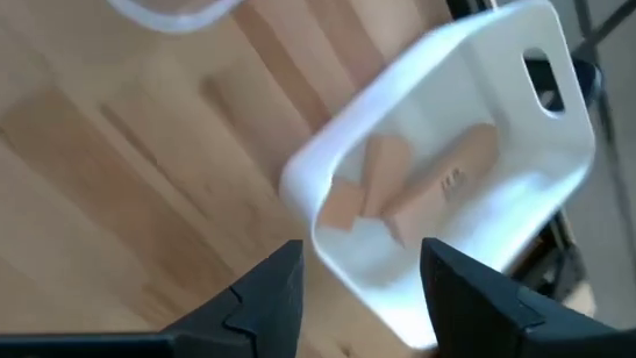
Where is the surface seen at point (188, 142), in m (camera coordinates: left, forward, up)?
(0.078, 0.231, 0.022)

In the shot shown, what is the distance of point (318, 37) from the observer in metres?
0.248

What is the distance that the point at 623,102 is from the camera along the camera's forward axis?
6.224 feet

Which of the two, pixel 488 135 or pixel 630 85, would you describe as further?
pixel 630 85

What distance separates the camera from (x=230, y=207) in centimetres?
25.1

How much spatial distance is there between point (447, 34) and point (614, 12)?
208.2 cm

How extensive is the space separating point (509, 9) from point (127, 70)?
220 millimetres

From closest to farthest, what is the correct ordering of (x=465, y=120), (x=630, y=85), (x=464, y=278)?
(x=464, y=278) < (x=465, y=120) < (x=630, y=85)

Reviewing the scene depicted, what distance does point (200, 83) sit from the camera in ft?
0.741

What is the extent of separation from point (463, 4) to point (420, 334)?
234mm

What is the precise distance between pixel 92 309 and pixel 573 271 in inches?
18.04

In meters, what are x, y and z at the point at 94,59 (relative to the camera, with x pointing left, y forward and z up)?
(0.117, 0.202, 0.063)

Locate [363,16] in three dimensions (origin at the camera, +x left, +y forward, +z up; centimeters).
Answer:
(-3.1, 25.7, 11.0)

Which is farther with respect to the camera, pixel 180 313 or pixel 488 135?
pixel 488 135

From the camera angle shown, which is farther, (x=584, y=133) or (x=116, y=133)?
(x=584, y=133)

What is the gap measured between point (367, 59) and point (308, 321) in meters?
0.205

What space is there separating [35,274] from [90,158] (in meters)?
0.073

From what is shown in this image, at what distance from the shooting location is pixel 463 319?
7.8 centimetres

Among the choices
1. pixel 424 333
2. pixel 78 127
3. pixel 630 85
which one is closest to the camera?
pixel 78 127

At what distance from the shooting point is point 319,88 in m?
0.257

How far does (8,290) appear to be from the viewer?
8.24 inches

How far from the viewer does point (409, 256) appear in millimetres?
305

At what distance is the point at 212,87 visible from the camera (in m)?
0.229
